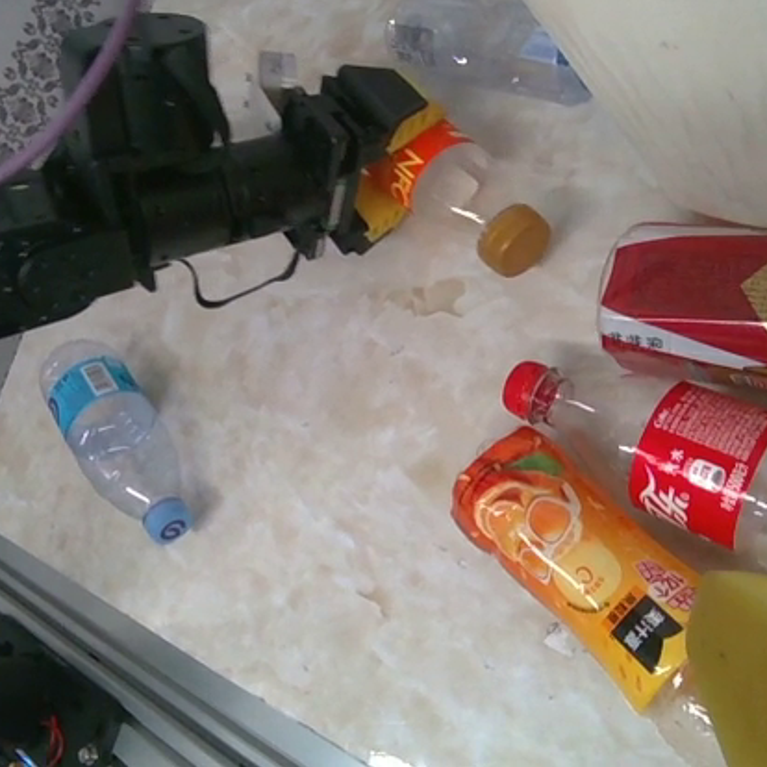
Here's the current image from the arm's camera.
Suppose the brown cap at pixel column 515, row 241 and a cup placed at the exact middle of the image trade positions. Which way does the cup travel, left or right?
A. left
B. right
B. right
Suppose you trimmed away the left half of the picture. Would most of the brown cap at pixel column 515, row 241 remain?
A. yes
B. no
A. yes
